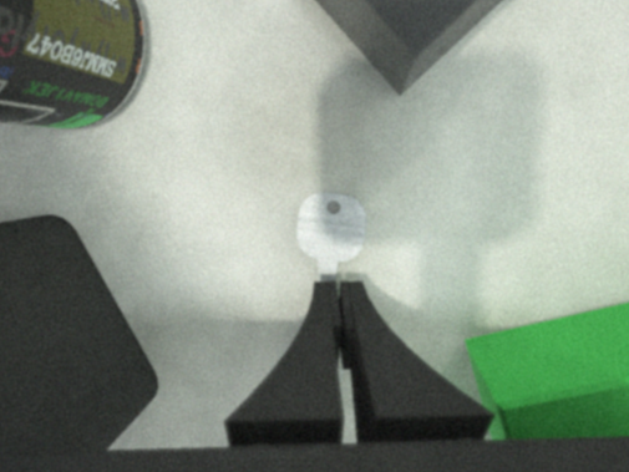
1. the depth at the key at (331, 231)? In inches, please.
4.9 inches
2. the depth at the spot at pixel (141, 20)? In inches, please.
4.7 inches
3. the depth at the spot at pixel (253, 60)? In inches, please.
4.8 inches
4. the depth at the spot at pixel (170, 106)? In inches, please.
5.1 inches
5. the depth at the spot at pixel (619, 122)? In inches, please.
4.4 inches
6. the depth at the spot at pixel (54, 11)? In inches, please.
3.5 inches
